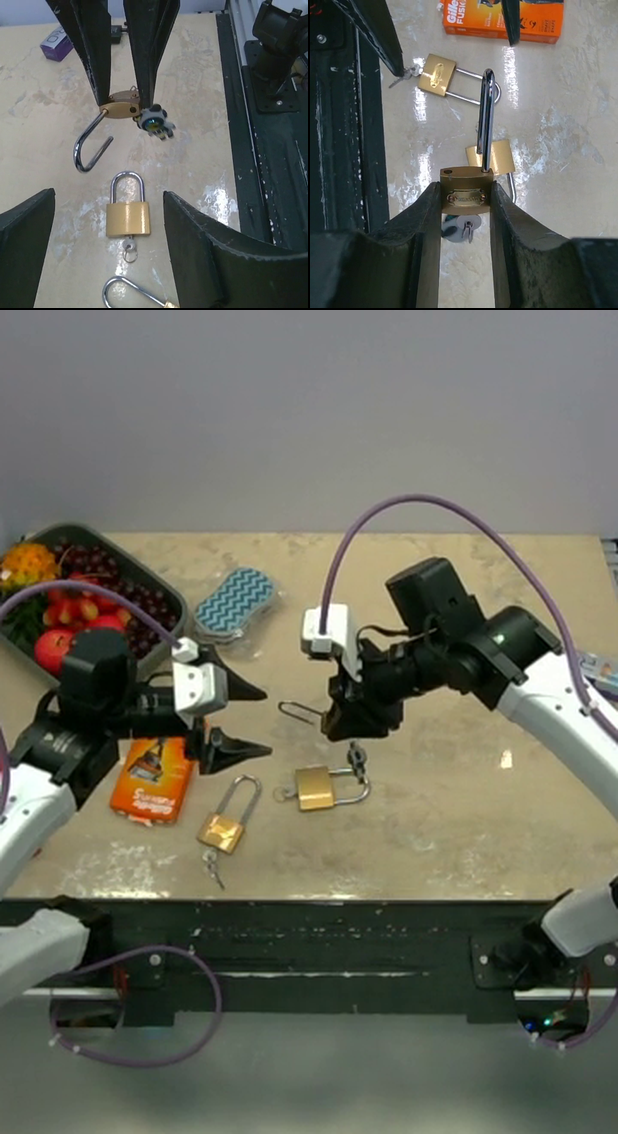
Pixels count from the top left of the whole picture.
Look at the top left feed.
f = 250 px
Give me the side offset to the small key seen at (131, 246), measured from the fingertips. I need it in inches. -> right 0.9 inches
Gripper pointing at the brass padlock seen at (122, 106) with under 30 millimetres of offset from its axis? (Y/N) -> Y
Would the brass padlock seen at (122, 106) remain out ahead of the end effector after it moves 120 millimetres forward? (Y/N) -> N
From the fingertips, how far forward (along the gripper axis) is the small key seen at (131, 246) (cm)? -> 6.3 centimetres
